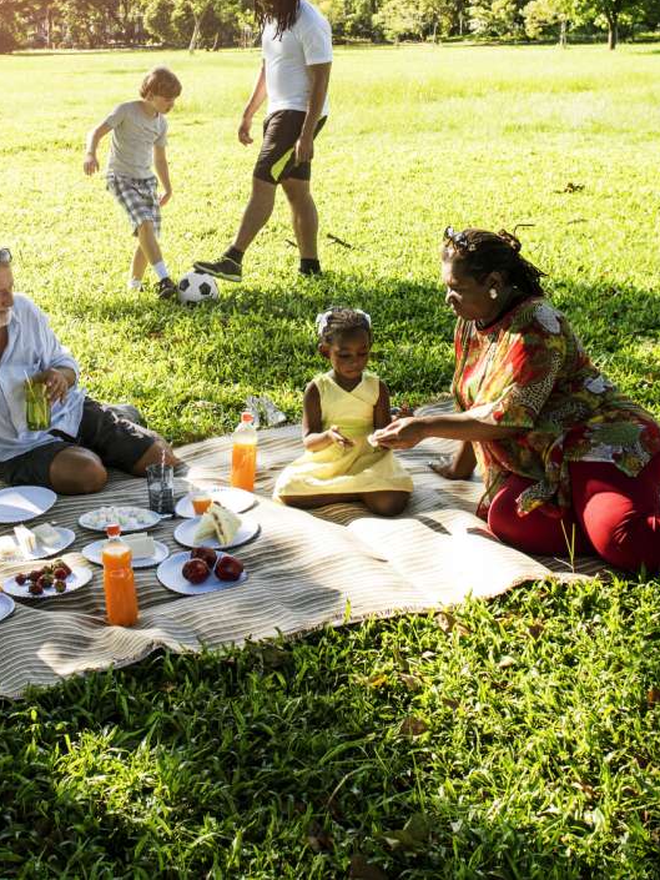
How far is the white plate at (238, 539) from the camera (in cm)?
435.2
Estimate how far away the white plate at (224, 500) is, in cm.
464.8
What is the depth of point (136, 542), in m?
4.23
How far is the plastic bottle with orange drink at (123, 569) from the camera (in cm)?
373.0
